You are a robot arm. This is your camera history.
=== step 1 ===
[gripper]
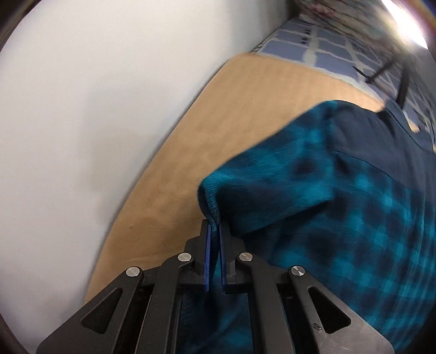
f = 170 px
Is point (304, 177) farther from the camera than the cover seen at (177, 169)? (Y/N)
N
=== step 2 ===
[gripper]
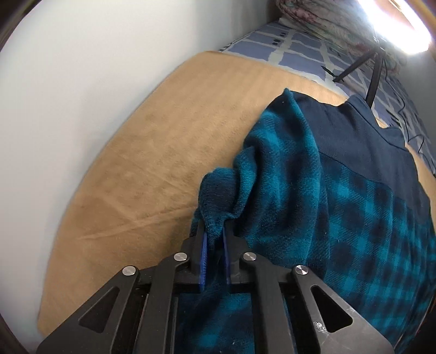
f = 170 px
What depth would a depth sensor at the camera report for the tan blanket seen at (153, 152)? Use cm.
20.9 centimetres
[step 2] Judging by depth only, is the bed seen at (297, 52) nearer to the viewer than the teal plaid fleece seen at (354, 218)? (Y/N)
N
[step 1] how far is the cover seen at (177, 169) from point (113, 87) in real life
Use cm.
15.2 centimetres
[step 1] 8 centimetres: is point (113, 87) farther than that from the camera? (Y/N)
Y
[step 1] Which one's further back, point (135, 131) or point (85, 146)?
point (135, 131)
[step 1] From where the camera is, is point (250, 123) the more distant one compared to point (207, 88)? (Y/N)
N
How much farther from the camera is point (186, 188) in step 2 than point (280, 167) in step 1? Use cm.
4.0 centimetres
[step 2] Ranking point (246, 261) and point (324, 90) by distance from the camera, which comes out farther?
point (324, 90)
